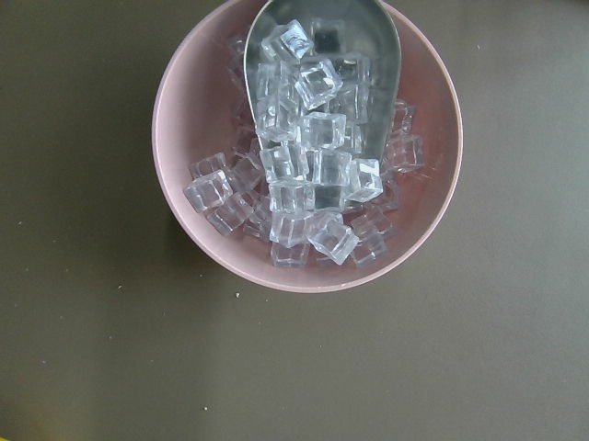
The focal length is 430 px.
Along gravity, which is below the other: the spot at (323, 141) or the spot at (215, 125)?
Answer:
The spot at (215, 125)
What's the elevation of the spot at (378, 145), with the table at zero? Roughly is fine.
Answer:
~86 millimeters
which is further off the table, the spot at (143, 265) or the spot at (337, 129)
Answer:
The spot at (337, 129)
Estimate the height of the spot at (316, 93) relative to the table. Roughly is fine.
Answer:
~96 millimeters
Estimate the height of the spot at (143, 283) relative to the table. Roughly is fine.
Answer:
~0 millimeters
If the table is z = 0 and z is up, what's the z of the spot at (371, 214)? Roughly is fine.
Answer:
~56 millimeters
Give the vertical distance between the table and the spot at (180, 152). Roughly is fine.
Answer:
~65 millimeters
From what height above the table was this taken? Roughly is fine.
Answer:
~368 millimeters
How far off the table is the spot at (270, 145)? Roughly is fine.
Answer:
~86 millimeters
